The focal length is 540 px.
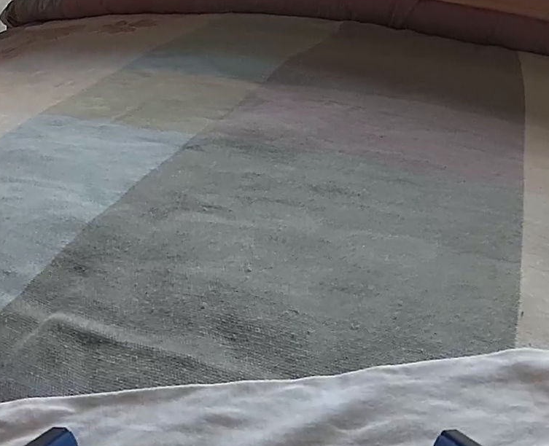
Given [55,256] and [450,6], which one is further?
[450,6]

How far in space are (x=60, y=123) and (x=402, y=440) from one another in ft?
1.314

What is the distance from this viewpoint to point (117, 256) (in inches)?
11.16

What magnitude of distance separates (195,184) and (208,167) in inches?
0.95

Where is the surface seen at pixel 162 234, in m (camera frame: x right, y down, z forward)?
(-0.062, 0.006, 0.300)

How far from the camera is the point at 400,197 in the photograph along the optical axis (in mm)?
327

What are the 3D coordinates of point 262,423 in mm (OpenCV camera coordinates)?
(-4, 73, 189)

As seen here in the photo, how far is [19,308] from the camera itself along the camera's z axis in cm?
25.1

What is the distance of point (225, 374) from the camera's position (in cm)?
21.2

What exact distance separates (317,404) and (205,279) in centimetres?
9.4

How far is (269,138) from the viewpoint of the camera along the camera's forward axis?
0.401 metres

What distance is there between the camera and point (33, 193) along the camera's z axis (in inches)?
13.74

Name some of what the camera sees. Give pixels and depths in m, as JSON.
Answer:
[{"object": "striped bedspread", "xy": [262, 194], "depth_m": 0.333}]

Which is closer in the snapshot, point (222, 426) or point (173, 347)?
point (222, 426)

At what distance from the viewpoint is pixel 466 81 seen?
0.515m

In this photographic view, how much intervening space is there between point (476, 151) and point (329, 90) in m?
0.156

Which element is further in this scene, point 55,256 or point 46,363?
point 55,256

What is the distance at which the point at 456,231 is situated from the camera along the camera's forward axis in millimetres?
295
